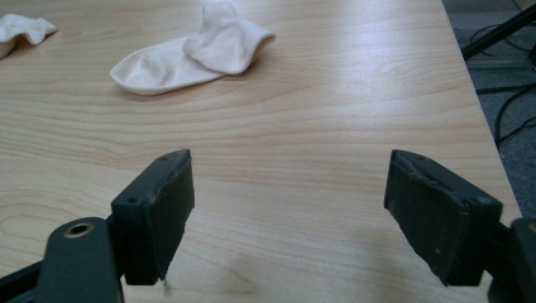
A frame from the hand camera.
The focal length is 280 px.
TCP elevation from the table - 0.028 m
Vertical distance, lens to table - 0.118 m
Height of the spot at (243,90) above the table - 0.000 m
